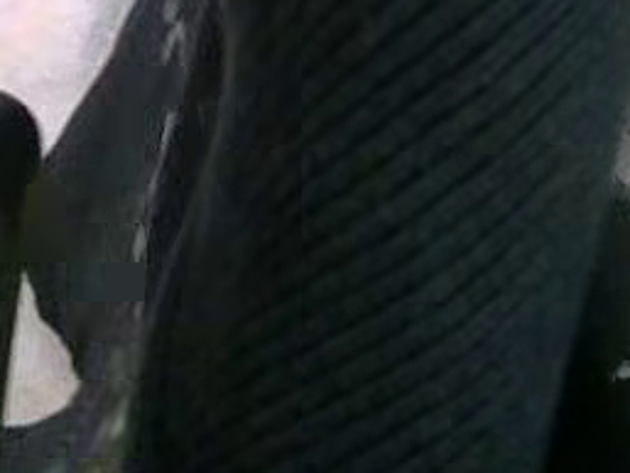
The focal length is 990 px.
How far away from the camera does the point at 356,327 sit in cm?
5.8

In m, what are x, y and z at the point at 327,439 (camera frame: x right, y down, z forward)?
(0.000, 0.011, 0.059)

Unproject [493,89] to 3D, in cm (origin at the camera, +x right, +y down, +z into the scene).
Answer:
(1.0, -0.8, 5.6)

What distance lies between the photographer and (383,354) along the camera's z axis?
0.190 ft

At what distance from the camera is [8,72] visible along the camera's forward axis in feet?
2.638

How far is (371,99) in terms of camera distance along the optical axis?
0.183 ft

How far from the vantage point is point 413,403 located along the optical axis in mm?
58

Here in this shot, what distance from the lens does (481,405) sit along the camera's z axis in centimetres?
6.0

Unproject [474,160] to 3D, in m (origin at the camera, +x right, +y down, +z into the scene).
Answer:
(0.009, -0.004, 0.057)

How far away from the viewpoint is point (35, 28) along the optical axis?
820 mm

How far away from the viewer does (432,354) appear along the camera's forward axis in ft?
0.191

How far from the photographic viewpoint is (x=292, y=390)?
0.193 ft
